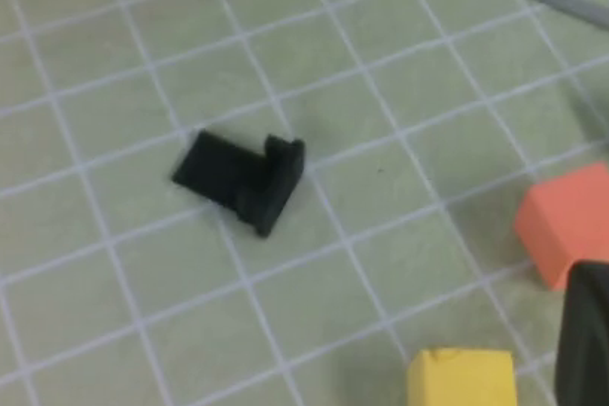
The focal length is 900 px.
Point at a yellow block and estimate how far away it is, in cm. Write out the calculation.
Position in the image: (465, 402)
Endpoints: (407, 405), (517, 405)
Size in pixels = 517 − 407 = 110 px
True size ≈ 4.3 cm
Depth = focal length × true size ÷ size in pixels = 900 × 4.3 ÷ 110 = 35.2 cm
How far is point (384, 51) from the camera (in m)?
0.452
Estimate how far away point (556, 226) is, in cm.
36.9
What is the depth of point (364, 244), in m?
0.402
